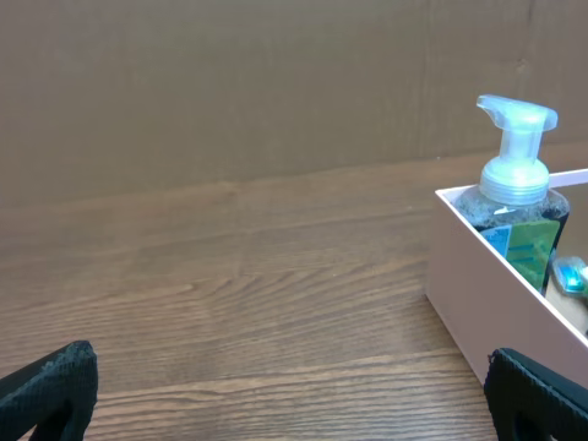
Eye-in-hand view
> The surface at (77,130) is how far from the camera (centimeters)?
approximately 55 cm
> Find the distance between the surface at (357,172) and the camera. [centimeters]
approximately 60 cm
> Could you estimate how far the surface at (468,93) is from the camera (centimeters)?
approximately 57 cm
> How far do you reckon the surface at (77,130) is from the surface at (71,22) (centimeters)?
approximately 14 cm
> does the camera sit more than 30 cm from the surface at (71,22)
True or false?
true
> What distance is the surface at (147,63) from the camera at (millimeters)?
approximately 515 mm
